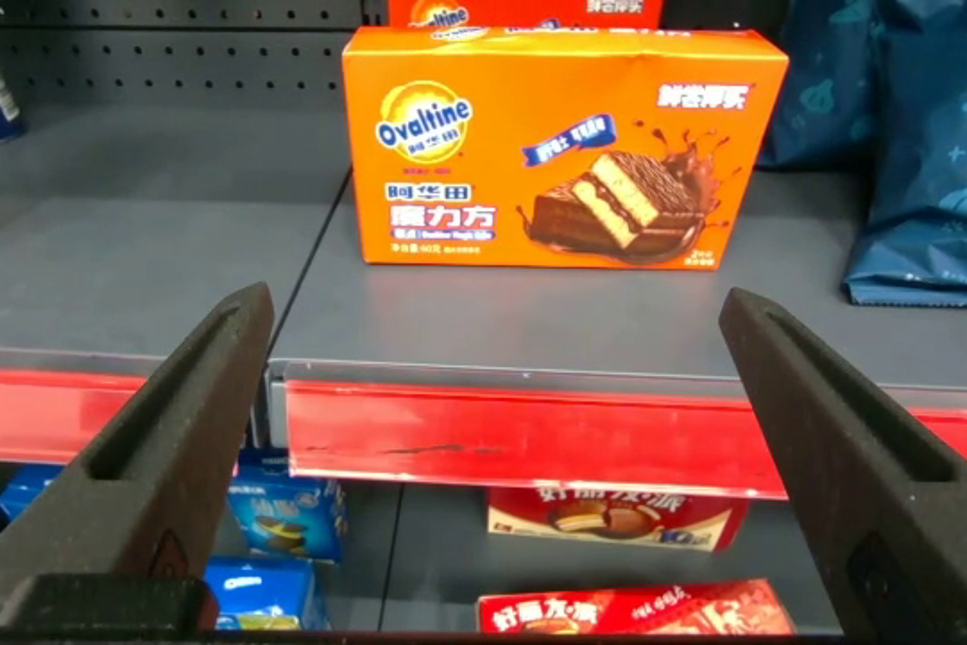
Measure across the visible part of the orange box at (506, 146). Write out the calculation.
Real size: about 18.2 cm
Edges: (351, 143), (756, 152)
Size in the image = sqrt((756 - 351)^2 + (152 - 143)^2) = 405 px
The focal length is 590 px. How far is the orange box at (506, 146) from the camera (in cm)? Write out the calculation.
Depth = focal length * real size / size in the image = 590 * 18.2 / 405 = 26.5 cm
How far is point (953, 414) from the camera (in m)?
0.230
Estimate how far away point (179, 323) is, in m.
0.262
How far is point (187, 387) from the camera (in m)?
0.091
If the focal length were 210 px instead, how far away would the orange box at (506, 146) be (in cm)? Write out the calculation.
Depth = focal length * real size / size in the image = 210 * 18.2 / 405 = 9.4 cm
